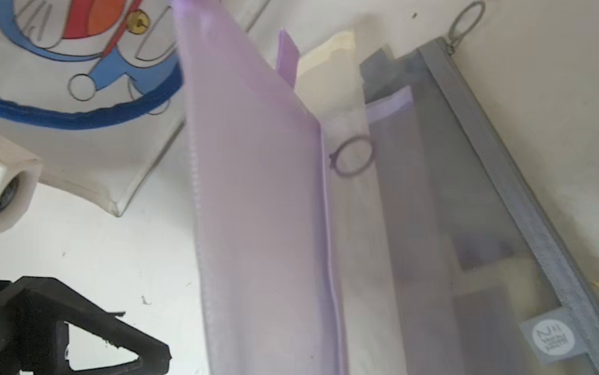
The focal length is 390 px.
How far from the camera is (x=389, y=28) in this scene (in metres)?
0.31

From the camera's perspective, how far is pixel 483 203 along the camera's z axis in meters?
0.25

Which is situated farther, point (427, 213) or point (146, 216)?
point (146, 216)

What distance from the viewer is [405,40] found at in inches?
11.77

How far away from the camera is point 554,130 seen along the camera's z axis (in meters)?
0.24

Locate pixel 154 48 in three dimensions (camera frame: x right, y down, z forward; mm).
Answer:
(-122, -107, 321)

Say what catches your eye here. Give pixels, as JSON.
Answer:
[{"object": "purple mesh pencil pouch", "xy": [260, 219]}]

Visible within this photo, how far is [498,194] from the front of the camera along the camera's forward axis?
0.25 metres

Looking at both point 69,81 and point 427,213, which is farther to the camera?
point 69,81

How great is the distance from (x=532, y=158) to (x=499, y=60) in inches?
2.37

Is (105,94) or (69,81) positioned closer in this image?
(69,81)

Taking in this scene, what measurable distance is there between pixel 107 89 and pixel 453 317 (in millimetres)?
296

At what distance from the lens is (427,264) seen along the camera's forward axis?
25.1 cm

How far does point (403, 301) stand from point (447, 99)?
4.74 inches

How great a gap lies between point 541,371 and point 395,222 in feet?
0.34

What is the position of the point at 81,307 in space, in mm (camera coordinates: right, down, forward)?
(-111, 57, 178)

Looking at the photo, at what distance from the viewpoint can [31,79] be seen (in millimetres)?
263

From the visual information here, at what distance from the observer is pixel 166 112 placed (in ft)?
1.21
